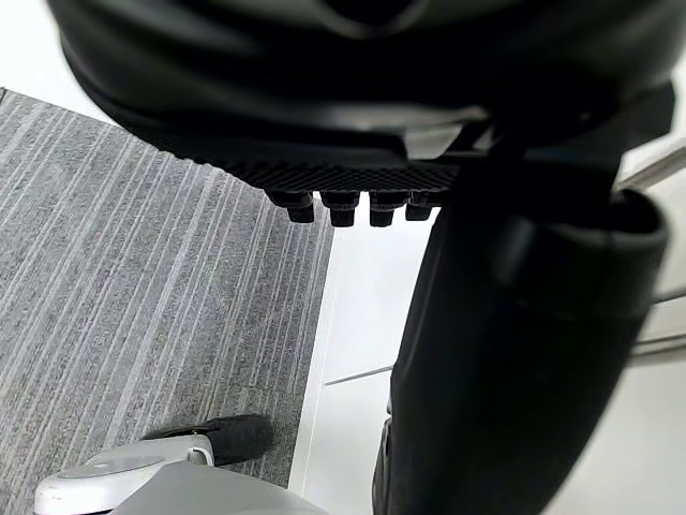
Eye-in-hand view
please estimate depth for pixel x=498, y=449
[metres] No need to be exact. The camera is separated from pixel x=498, y=449 by 0.07 metres.
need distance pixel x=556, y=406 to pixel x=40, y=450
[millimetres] The distance from pixel x=556, y=406 to pixel x=40, y=450 is 670 millimetres.
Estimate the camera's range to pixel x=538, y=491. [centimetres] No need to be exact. Relative to the camera, pixel x=538, y=491 sits at a depth of 7 centimetres.
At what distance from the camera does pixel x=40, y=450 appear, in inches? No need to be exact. The estimated depth of pixel x=40, y=450 from the camera is 18 inches.
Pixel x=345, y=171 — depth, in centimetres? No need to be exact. The distance from the camera to pixel x=345, y=171 is 7 centimetres.
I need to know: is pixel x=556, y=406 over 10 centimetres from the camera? no
